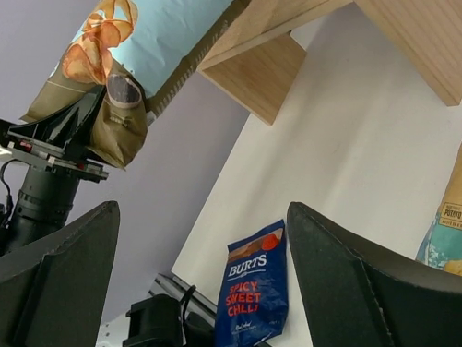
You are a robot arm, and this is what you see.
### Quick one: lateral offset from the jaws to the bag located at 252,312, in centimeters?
right by 6.8

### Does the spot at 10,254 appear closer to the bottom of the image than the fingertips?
yes

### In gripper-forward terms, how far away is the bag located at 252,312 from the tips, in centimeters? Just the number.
8.6

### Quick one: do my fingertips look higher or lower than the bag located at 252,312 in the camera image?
higher

